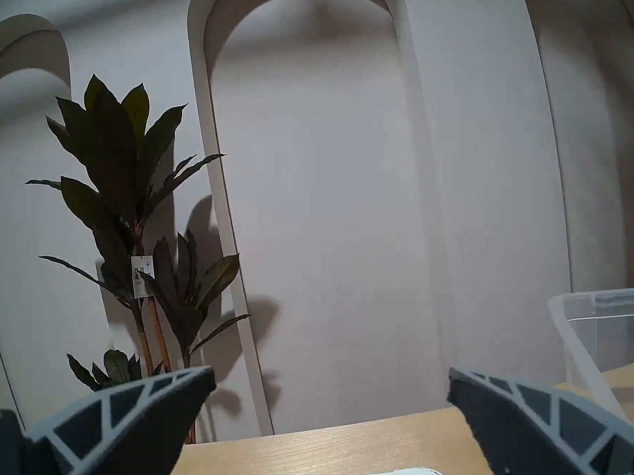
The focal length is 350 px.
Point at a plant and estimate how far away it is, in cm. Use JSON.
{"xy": [124, 368], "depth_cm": 109.6}
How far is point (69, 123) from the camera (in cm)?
82.2
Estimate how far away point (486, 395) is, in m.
0.09
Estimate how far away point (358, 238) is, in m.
1.47
